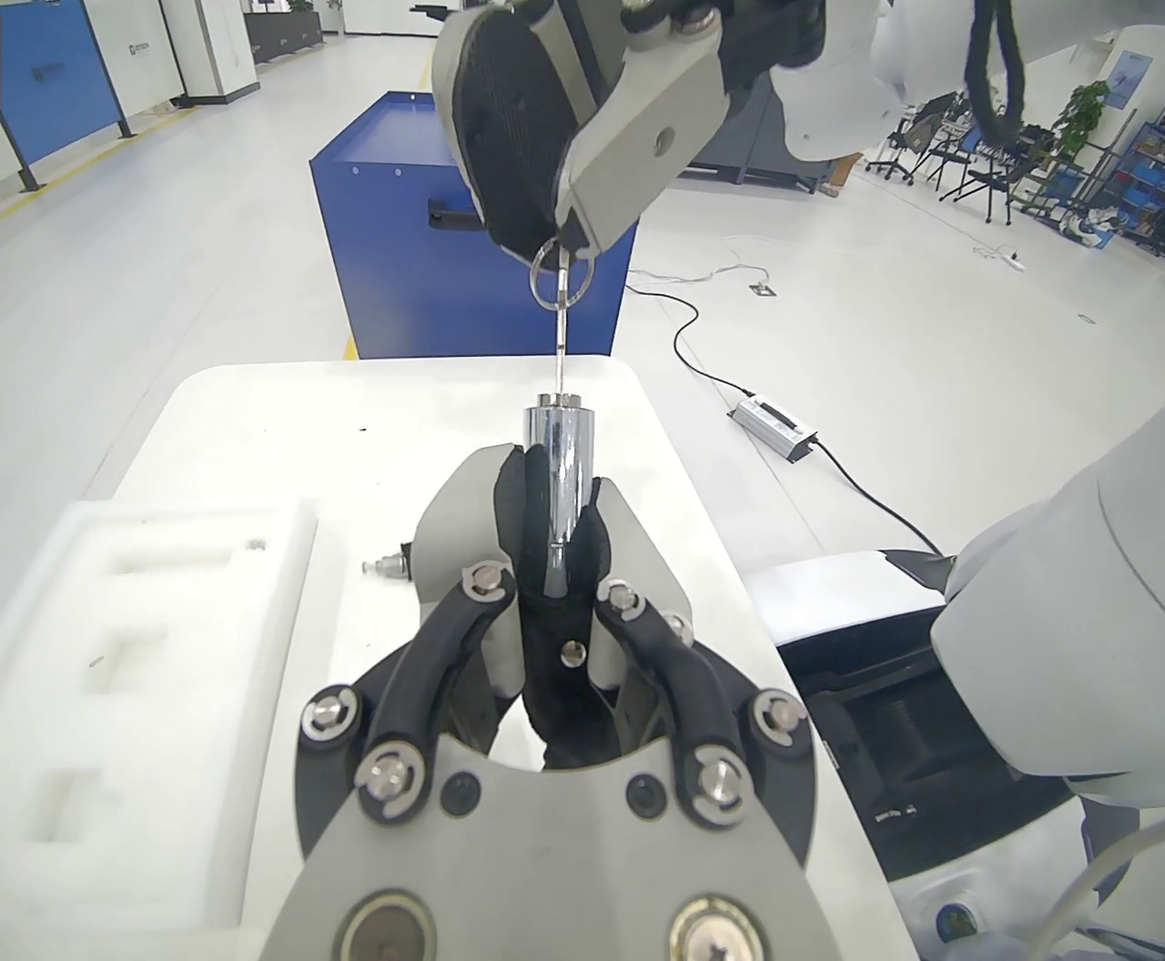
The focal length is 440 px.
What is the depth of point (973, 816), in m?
0.506
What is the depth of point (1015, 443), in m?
1.715
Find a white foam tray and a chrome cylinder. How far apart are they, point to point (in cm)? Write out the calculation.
White foam tray: at (147, 629), depth ≈ 29.7 cm
Chrome cylinder: at (560, 425), depth ≈ 11.4 cm
Offset across the image ≈ 31.9 cm
Depth offset = 29.7 − 11.4 = 18.3 cm
Straight-line distance = √(offset across the image² + depth offset²) = √(31.9² + 18.3²) = 36.8 cm
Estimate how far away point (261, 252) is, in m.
2.069
